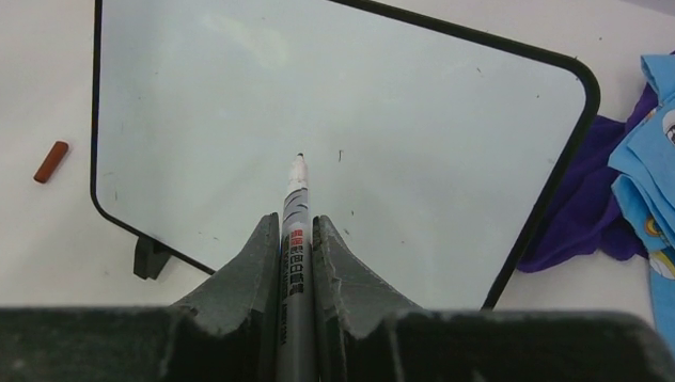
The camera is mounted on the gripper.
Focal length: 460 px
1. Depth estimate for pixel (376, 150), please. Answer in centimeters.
25.5 centimeters.
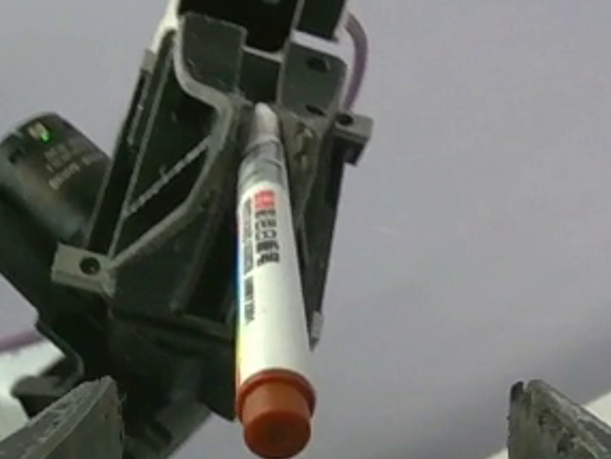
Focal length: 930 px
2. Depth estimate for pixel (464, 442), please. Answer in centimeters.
82.1 centimeters.
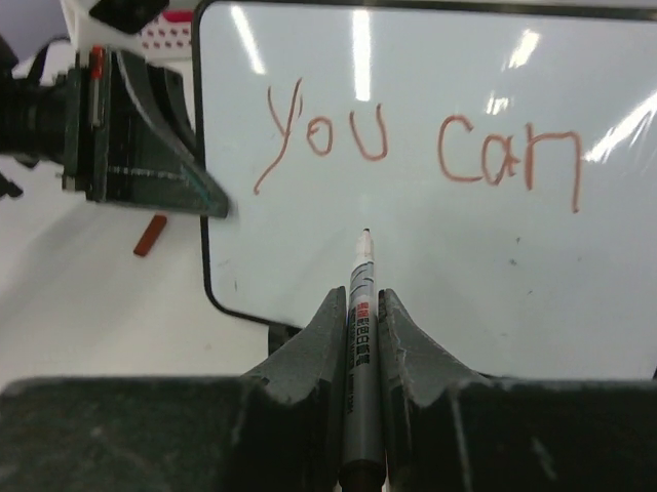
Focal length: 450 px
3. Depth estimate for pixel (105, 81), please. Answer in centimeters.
28.9 centimeters.
